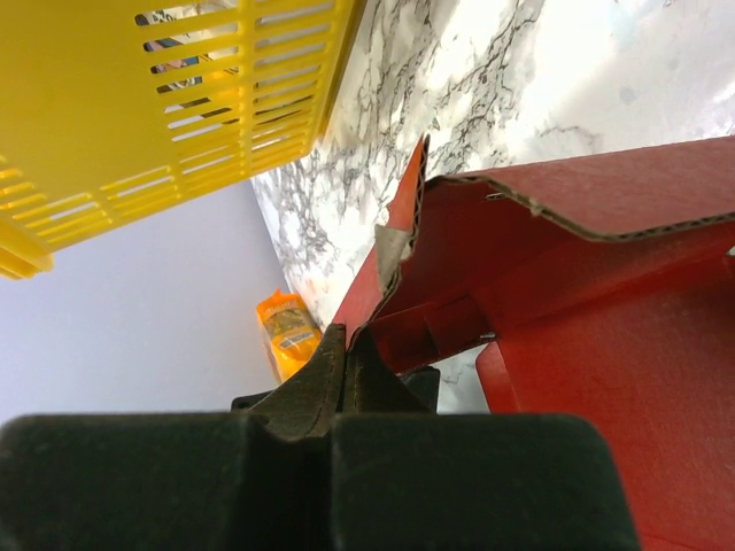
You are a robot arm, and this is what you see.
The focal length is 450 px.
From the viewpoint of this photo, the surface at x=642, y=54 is 0.113 m away.
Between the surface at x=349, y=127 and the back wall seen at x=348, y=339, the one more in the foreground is the back wall seen at x=348, y=339.
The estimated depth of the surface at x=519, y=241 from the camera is 0.151 m.
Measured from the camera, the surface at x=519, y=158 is 0.165 m away.
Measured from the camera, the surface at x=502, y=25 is 0.153 m away.
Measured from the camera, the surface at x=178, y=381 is 0.741 m away.
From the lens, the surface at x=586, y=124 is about 0.135 m away.
